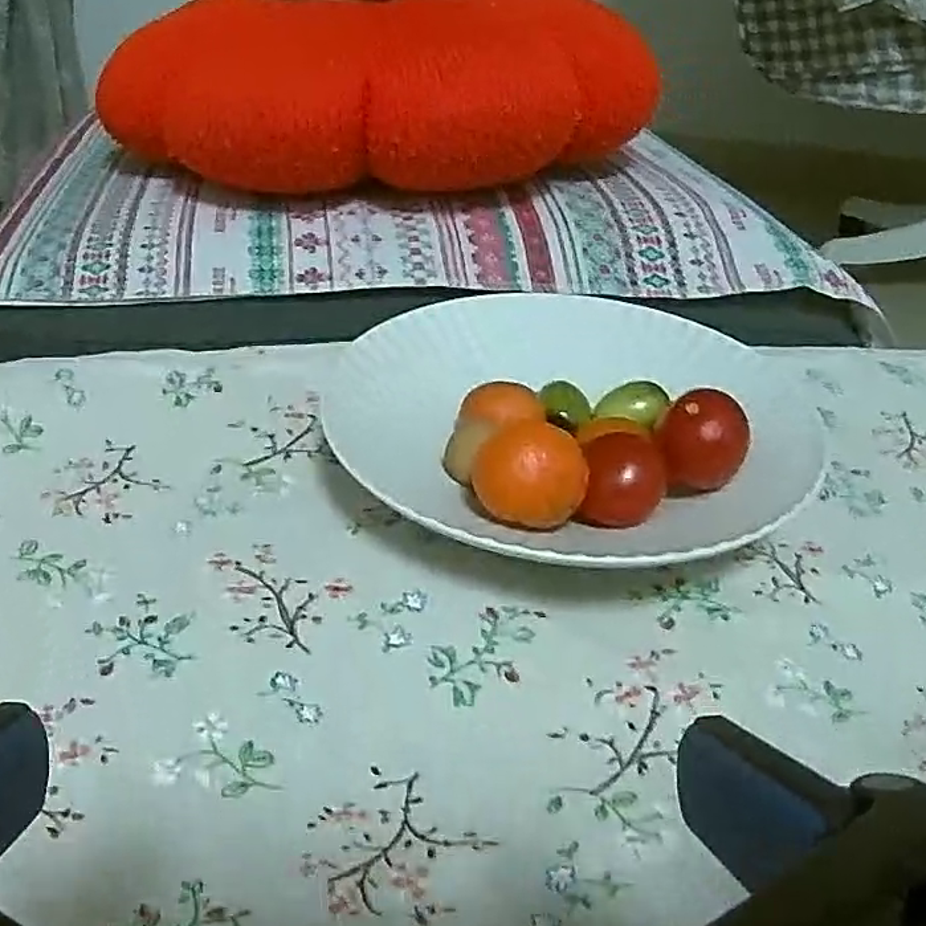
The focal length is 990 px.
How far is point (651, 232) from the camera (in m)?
0.550
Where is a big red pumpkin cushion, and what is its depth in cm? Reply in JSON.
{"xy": [380, 89], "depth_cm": 50.1}
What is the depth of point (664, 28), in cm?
179.4
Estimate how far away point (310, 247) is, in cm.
53.4
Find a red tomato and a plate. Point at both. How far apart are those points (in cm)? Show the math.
Red tomato: pixel (621, 480), depth ≈ 36.4 cm
Plate: pixel (778, 453), depth ≈ 38.7 cm
Gap across the image ≈ 7.6 cm
Depth gap = 38.7 − 36.4 = 2.3 cm
Total distance = √(gap across the image² + depth gap²) = √(7.6² + 2.3²) = 7.9 cm
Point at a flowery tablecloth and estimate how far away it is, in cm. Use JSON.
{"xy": [261, 645], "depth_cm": 34.1}
